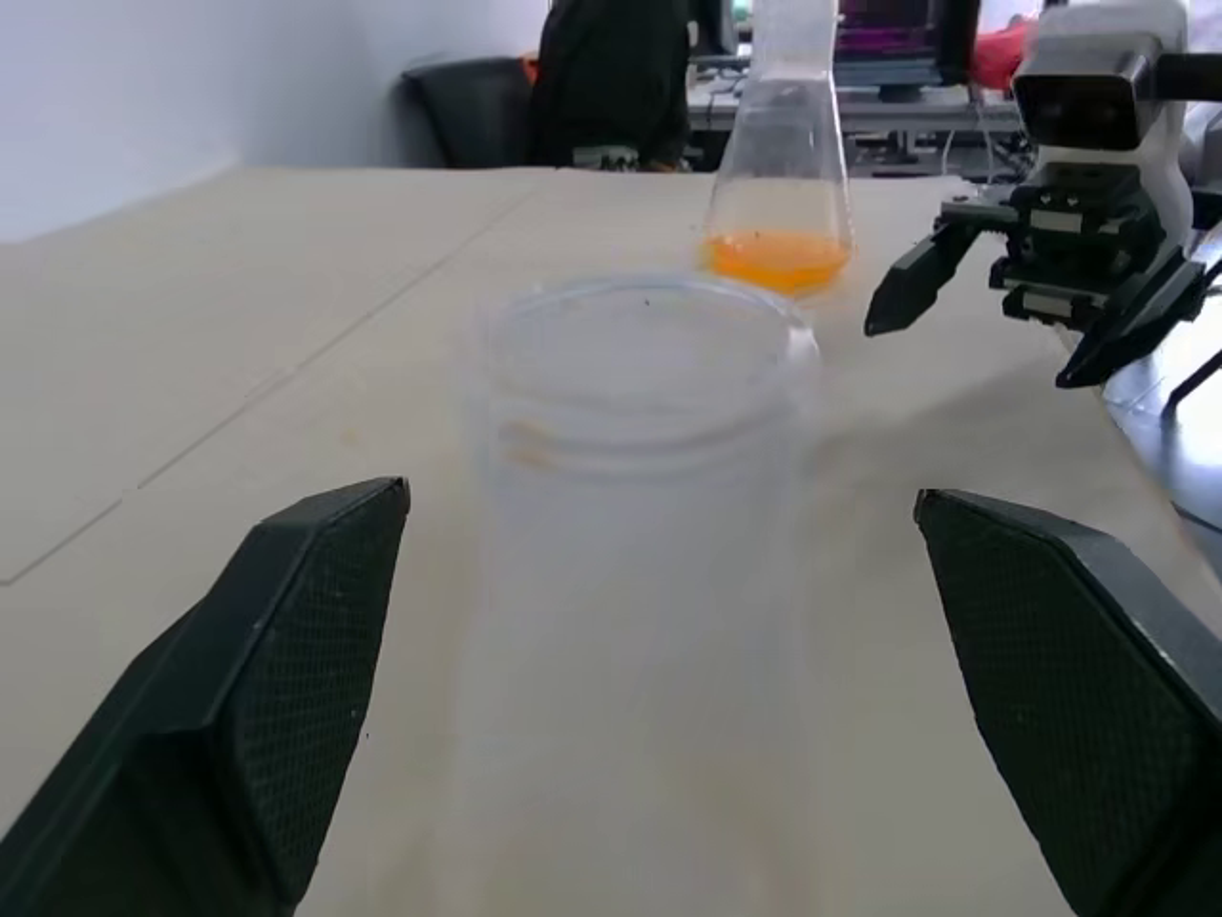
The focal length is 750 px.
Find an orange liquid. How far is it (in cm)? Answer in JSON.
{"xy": [774, 258], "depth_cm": 43.3}
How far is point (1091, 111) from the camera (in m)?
0.256
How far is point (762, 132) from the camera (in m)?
0.410
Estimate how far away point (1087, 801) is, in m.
0.066
